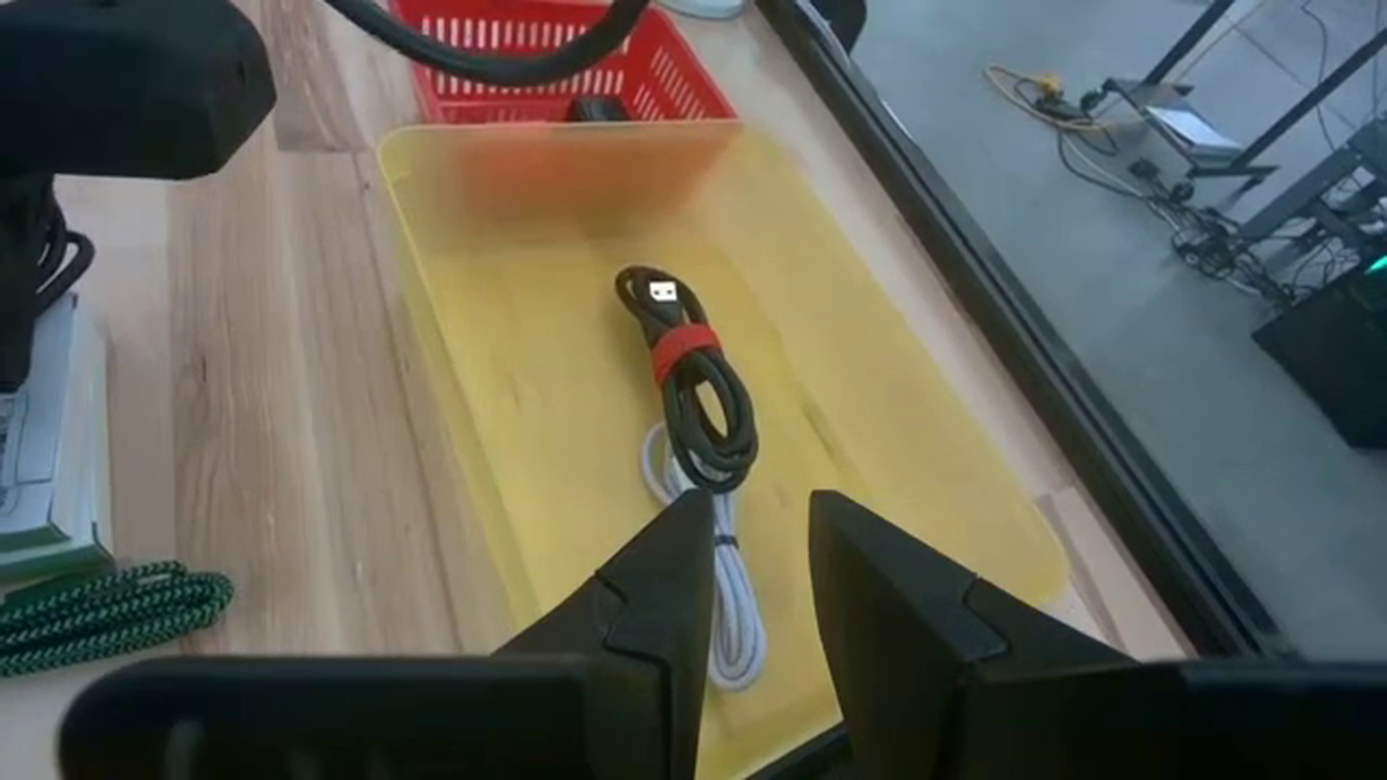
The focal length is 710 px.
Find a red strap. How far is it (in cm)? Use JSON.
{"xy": [685, 336], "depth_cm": 29.3}
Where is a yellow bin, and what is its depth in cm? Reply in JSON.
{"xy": [536, 204], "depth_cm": 33.2}
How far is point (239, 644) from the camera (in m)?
0.218
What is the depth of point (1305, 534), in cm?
181.4
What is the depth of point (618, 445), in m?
0.302
